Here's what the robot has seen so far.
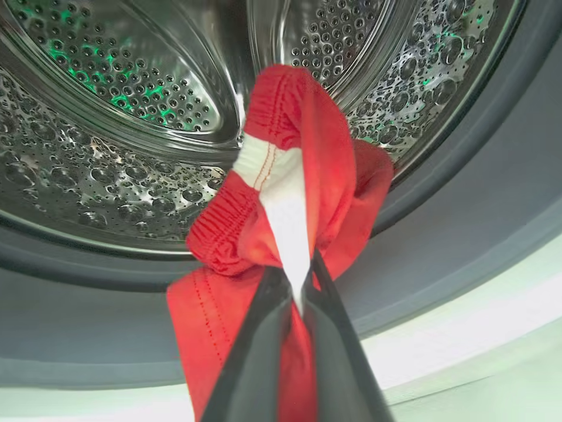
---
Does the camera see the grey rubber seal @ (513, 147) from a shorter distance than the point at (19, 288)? Yes.
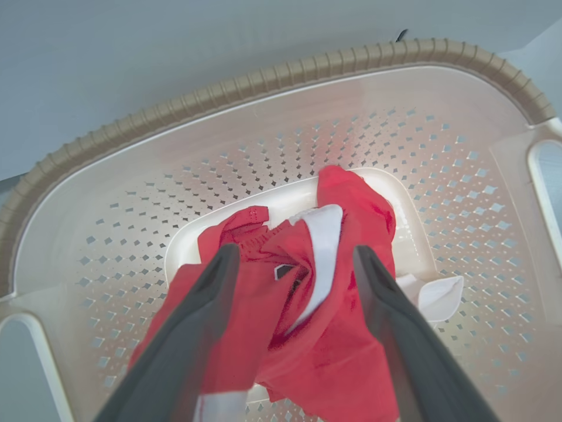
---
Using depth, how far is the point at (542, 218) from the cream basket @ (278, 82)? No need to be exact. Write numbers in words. One hundred forty-five millimetres.
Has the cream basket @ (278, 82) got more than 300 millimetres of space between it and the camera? No.
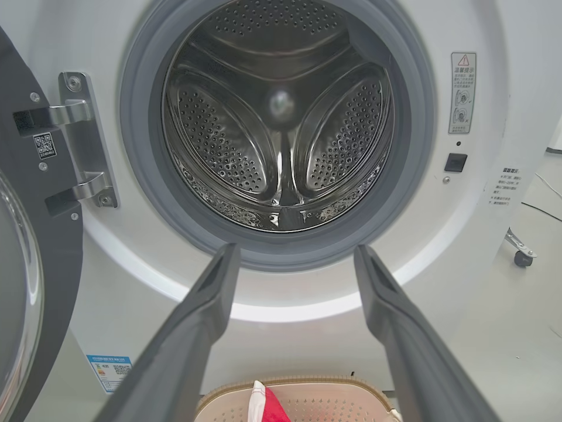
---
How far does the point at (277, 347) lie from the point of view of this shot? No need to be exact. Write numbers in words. Four hundred twenty-five millimetres.
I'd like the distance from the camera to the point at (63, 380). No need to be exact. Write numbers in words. Five hundred nineteen millimetres.
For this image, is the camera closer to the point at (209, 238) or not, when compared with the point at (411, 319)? No.
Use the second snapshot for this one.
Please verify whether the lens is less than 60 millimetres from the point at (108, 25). No.
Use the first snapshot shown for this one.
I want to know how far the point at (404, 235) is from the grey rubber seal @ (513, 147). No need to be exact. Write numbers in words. Sixty-four millimetres.
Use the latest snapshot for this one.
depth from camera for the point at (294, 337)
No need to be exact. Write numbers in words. Four hundred fifteen millimetres.
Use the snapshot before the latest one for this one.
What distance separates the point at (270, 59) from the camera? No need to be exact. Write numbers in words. One hundred seventy-seven millimetres.
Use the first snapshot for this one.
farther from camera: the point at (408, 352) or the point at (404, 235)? The point at (408, 352).
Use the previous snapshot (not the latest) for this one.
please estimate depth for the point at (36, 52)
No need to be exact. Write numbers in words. One hundred twenty-three millimetres.
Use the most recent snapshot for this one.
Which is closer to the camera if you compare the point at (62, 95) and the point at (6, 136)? The point at (6, 136).
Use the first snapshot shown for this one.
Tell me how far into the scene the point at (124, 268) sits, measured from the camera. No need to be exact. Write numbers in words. One hundred ninety-seven millimetres.
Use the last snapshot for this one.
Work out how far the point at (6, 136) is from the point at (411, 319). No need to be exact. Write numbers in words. Two hundred seventy-eight millimetres.
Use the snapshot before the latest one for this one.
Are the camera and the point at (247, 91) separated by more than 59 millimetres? Yes.
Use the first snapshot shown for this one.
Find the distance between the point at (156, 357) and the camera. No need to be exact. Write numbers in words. One hundred fifty-eight millimetres.
